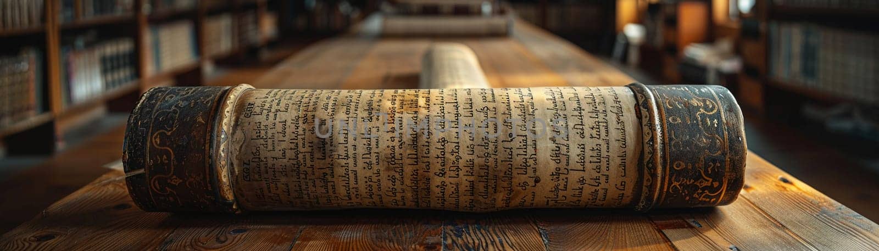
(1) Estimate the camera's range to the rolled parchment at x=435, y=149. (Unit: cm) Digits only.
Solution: 92.7
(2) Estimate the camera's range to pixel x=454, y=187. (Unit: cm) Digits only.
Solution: 93.3
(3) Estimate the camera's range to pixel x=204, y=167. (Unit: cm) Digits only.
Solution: 92.8
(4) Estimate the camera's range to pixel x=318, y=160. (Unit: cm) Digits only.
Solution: 93.2
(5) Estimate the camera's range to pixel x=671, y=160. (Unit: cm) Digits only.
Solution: 92.5
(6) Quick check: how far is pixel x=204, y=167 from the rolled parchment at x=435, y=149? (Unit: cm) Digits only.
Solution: 18.3
